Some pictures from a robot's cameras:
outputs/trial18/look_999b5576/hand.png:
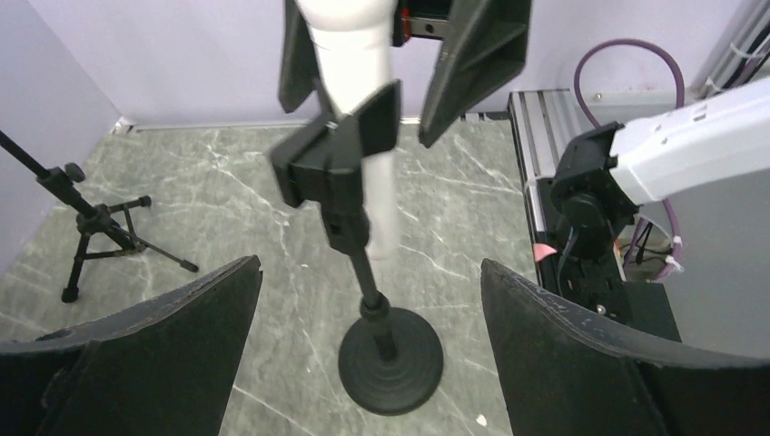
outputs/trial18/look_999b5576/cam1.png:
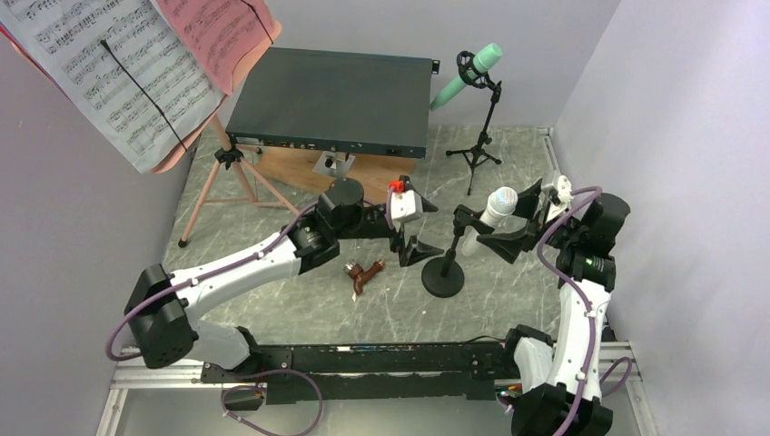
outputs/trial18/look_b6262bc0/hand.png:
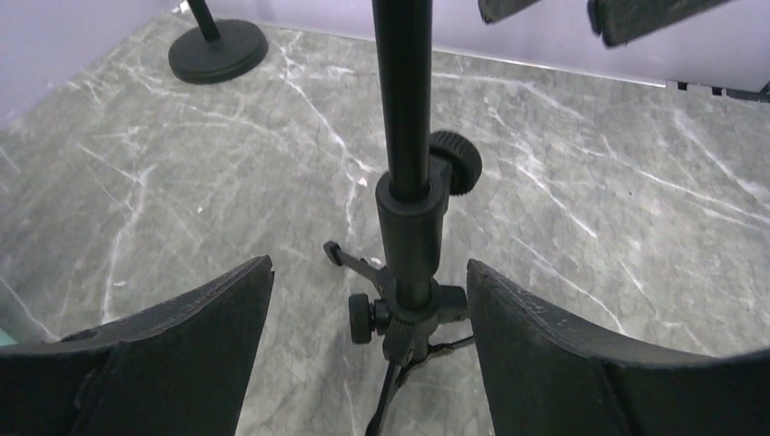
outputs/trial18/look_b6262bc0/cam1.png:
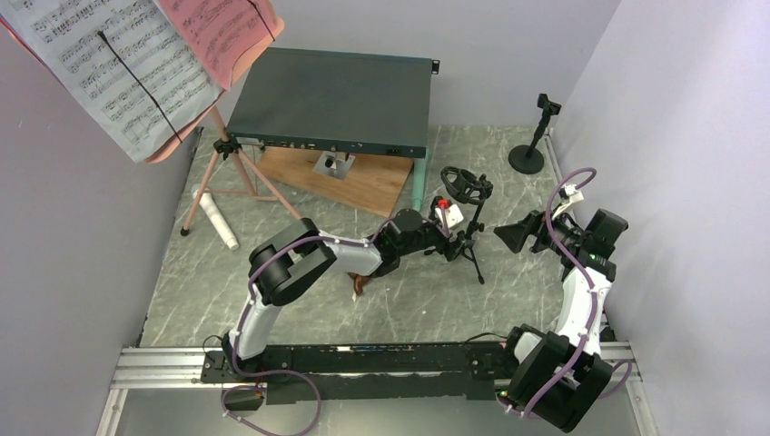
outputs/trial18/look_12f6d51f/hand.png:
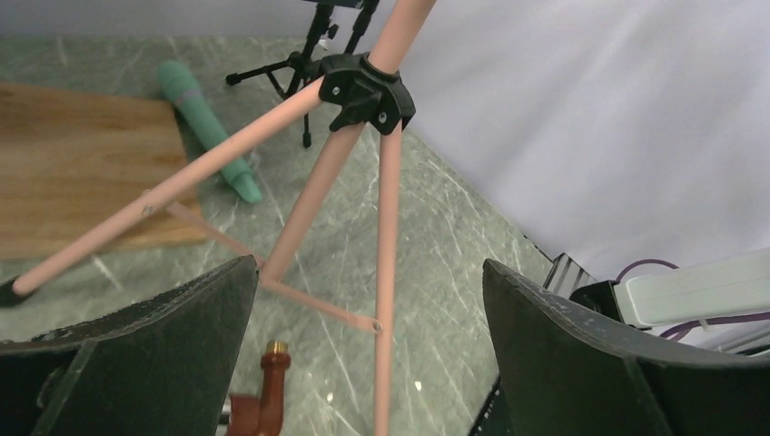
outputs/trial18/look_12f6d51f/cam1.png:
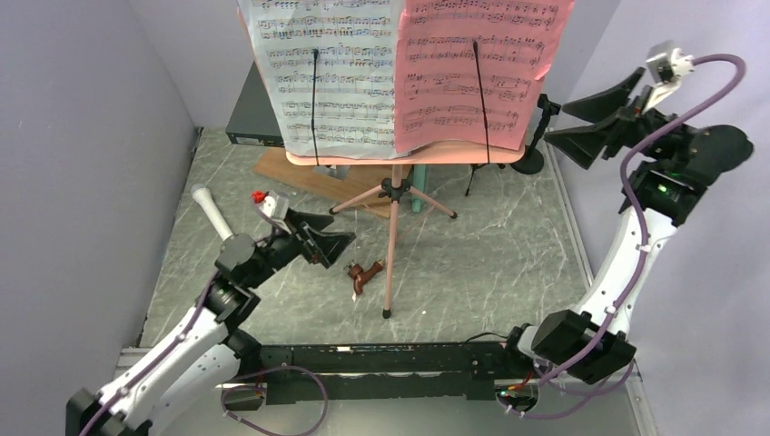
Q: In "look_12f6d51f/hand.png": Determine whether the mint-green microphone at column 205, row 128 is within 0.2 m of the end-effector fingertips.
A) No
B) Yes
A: A
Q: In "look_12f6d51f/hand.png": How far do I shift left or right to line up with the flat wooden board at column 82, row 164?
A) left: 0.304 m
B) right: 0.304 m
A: A
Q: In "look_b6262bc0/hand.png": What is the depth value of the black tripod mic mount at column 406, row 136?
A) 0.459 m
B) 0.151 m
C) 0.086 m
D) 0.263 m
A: C
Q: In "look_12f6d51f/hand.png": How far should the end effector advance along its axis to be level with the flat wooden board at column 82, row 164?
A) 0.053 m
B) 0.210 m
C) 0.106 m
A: B
